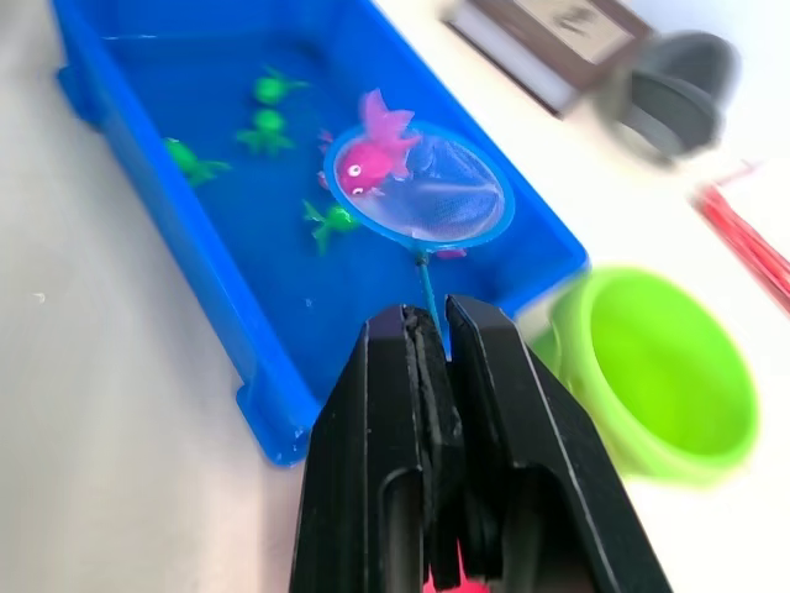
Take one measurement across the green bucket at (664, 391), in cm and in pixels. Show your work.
Actual span: about 10.6 cm
Endpoints: (584, 277), (723, 473)
Span in the image = sqrt((723 - 584)^2 + (473 - 277)^2) = 240 px
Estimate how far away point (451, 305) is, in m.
0.08
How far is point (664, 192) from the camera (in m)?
0.47
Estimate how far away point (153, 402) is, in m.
0.21
